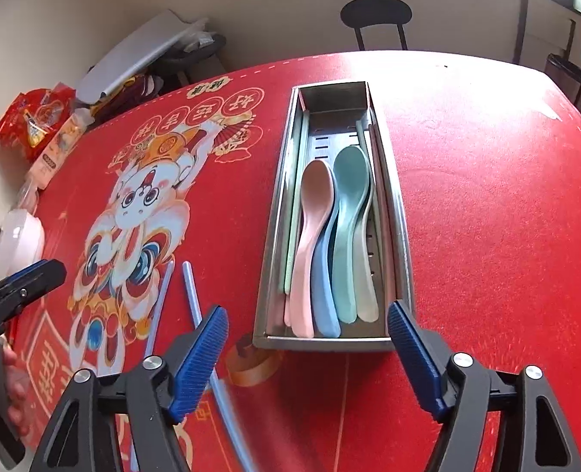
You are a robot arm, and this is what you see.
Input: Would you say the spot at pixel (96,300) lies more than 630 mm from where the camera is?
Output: No
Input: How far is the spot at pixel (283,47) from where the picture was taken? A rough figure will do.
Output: About 99 cm
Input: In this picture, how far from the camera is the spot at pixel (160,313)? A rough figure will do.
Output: About 23 cm
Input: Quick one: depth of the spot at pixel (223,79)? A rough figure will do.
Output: About 46 cm
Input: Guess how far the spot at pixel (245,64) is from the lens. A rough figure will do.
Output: About 106 cm
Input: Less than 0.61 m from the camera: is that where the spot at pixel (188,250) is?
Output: Yes
